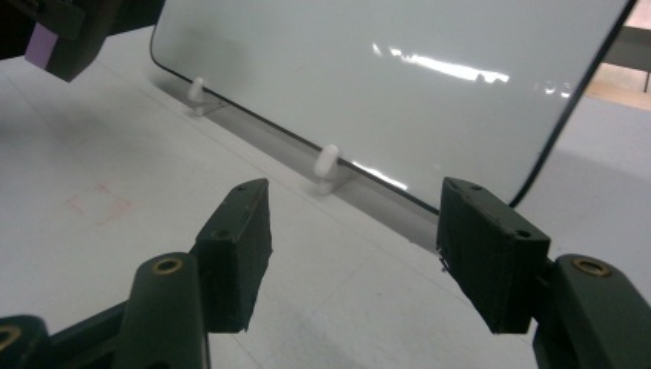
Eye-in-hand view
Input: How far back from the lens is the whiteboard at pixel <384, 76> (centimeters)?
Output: 21.4 centimeters
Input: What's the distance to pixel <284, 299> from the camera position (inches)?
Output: 7.2 inches
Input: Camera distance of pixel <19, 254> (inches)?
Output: 8.1 inches
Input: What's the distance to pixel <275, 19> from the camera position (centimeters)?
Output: 27.2 centimeters
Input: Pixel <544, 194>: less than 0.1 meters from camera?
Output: no
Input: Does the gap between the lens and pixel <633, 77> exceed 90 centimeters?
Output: yes
